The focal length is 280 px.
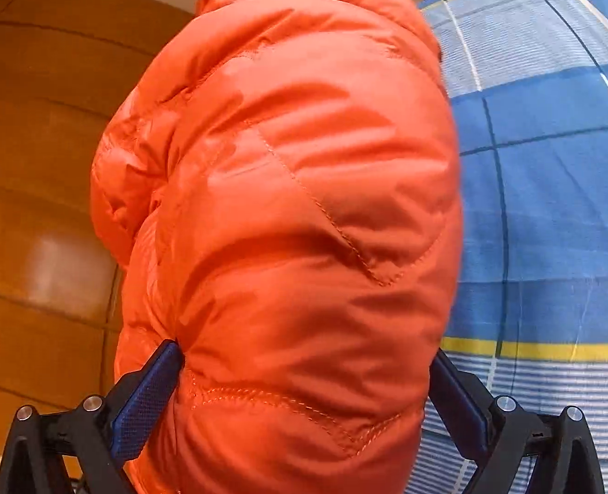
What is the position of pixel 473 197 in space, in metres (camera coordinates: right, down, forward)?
(0.096, -0.029, 0.141)

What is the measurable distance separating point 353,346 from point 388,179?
44 millimetres

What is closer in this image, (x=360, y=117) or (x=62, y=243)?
(x=360, y=117)

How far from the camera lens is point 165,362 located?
0.088 metres

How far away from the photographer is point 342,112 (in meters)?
0.074

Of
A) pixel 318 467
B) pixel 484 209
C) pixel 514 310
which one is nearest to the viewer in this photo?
pixel 318 467

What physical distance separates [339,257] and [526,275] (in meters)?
0.105

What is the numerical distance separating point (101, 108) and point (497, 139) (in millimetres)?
1289

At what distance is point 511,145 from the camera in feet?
0.407

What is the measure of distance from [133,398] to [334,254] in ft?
0.243

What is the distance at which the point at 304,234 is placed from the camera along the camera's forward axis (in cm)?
7.0

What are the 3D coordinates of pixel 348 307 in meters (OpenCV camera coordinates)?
(0.011, 0.015, 0.068)

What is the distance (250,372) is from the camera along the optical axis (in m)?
0.068

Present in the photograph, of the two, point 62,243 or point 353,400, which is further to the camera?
point 62,243

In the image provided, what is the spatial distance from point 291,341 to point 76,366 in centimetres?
117.8

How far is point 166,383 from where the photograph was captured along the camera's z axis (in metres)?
0.086

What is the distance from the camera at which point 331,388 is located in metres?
0.066

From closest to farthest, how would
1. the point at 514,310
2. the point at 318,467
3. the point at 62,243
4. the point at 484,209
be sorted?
the point at 318,467 → the point at 514,310 → the point at 484,209 → the point at 62,243

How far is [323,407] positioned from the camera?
6.5 cm

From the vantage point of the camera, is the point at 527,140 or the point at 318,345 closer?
the point at 318,345

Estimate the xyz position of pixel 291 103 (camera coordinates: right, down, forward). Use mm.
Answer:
(-3, -43, 78)

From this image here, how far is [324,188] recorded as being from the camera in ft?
0.234

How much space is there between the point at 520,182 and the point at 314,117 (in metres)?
0.118
